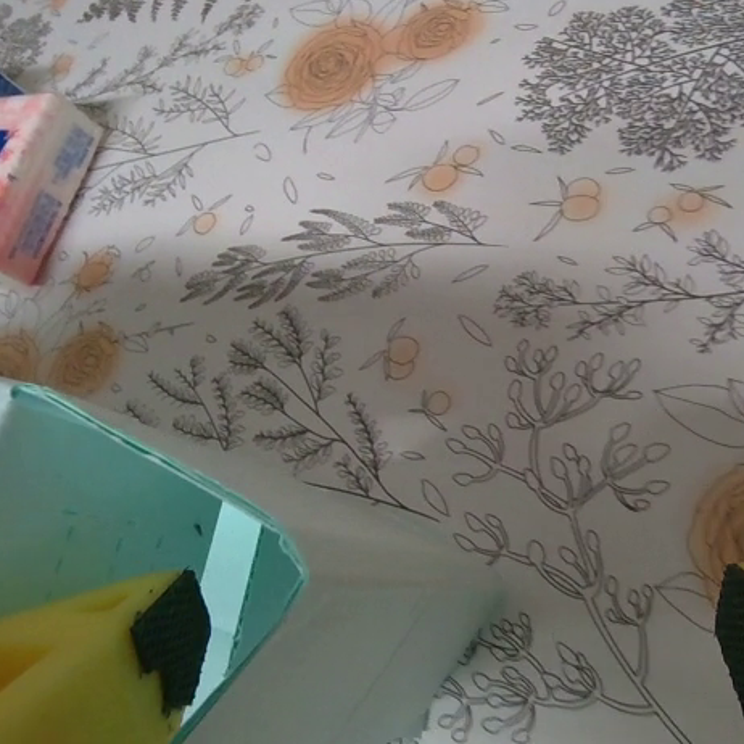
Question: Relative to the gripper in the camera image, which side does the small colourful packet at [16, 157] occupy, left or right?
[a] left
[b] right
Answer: a

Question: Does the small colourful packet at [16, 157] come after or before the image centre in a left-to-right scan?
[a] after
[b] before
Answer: b

